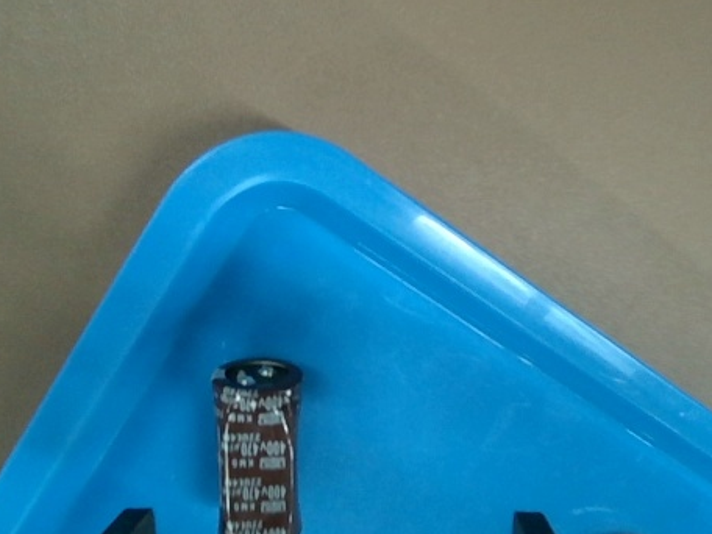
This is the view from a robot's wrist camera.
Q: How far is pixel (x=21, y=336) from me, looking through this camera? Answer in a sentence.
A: The distance from the camera to pixel (x=21, y=336) is 20 centimetres.
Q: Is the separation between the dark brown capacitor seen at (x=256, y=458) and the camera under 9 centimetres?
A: No
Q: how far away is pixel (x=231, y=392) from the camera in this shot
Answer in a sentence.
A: Relative to the camera, pixel (x=231, y=392) sits at a depth of 19 centimetres.
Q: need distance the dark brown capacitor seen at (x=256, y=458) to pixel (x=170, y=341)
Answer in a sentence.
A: The real-world distance between the dark brown capacitor seen at (x=256, y=458) and pixel (x=170, y=341) is approximately 5 centimetres.
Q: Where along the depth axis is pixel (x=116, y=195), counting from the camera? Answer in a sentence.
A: Seen from the camera, pixel (x=116, y=195) lies at a depth of 20 centimetres.
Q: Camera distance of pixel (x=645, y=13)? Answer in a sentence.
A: Pixel (x=645, y=13) has a depth from the camera of 21 centimetres.
